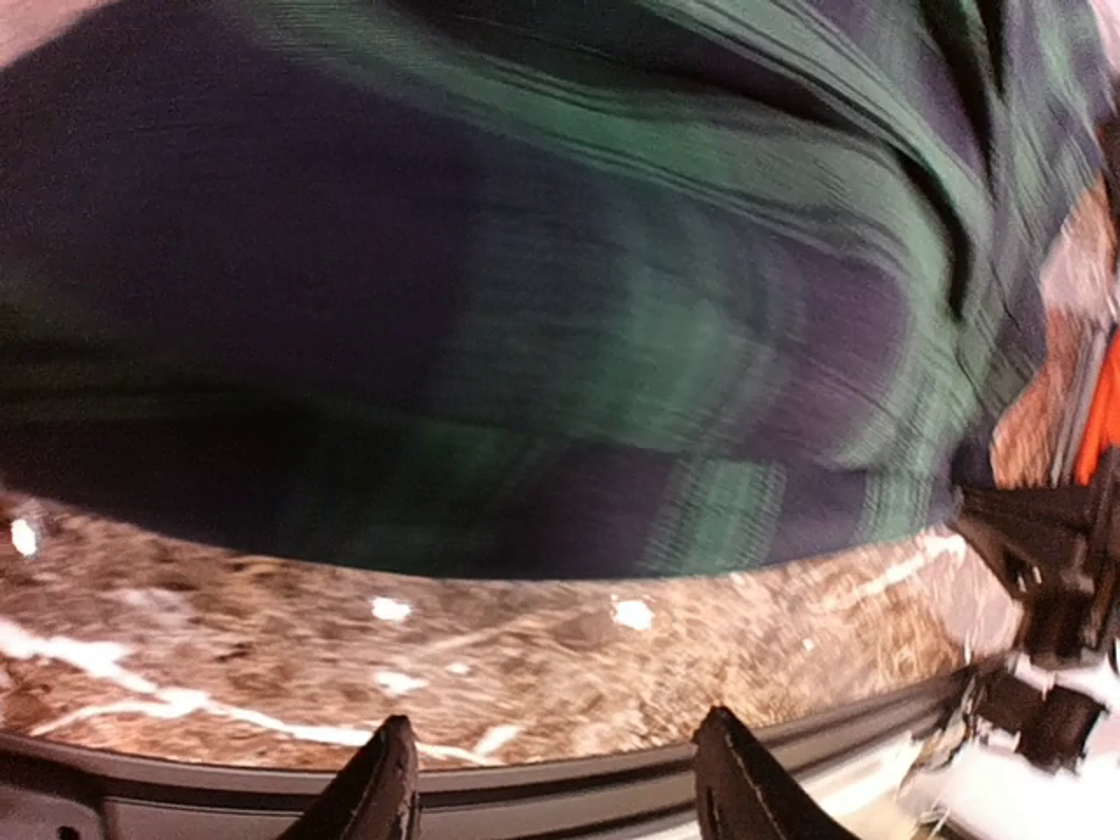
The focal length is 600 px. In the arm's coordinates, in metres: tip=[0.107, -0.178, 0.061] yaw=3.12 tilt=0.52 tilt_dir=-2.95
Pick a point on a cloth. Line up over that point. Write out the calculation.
Cloth: pixel (438, 287)
Where the gripper would land: (447, 592)
Offset right in the picture ≈ -0.003 m
Offset up in the picture ≈ 0.072 m
Picture right, in the arm's axes = (cos(yaw), sin(yaw)) = (cos(3.12), sin(3.12)) = (-1.000, 0.022)
Picture up, in the arm's axes = (-sin(yaw), cos(yaw)) = (-0.022, -1.000)
Move = offset right × picture right + offset up × picture up = -0.003 × (-1.000, 0.022) + 0.072 × (-0.022, -1.000) = (0.001, -0.072) m
New position = tip + move = (0.107, -0.178) + (0.001, -0.072) = (0.108, -0.250) m
Length of the move = √(0.001² + (-0.072)²) = 0.072 m
Lined up before the move (within 0.02 m)? 0.072 ≥ 0.02, so no
